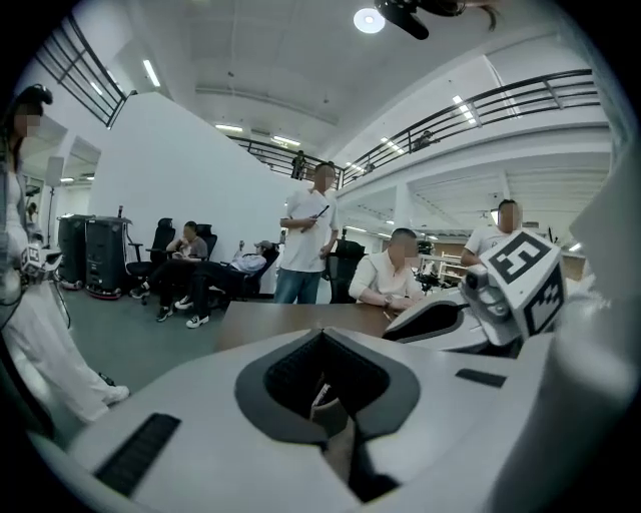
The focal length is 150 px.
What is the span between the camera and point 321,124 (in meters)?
4.69

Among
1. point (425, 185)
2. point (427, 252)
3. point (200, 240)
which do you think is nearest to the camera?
point (200, 240)

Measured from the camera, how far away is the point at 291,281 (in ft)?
4.16

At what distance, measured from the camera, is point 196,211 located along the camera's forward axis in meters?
1.84

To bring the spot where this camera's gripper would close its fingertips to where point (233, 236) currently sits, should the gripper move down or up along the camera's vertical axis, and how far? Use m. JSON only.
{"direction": "up", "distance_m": 0.341}

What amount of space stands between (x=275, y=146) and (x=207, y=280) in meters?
3.75

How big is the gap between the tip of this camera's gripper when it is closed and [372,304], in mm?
867

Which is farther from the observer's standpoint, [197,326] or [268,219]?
[268,219]

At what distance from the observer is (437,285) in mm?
1794

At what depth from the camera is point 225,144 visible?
6.233 ft

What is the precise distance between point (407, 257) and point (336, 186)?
4.18 m

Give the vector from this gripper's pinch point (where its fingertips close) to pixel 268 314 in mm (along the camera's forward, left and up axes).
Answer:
(473, 220, -186)

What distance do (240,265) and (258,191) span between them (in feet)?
4.06

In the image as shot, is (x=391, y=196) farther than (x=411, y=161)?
Yes

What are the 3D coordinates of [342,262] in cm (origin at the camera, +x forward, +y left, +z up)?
(141.3, -20.2, -5.7)

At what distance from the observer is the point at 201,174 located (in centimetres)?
181.0

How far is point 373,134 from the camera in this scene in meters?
4.43

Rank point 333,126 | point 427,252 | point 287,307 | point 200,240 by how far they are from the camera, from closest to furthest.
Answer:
1. point 287,307
2. point 200,240
3. point 427,252
4. point 333,126

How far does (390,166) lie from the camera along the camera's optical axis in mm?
2520

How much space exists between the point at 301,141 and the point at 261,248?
20.194 feet

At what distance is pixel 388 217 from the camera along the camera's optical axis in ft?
16.06

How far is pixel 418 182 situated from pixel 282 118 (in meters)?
5.52

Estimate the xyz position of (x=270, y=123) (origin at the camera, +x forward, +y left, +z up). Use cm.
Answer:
(473.4, 197.6, 527.3)

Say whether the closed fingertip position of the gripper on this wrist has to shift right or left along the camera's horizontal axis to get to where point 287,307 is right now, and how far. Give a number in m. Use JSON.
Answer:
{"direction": "left", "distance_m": 0.162}

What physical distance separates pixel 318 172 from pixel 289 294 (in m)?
1.08

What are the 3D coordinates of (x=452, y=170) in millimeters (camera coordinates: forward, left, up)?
(1593, -1887, 1224)

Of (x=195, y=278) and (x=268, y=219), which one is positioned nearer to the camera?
(x=195, y=278)
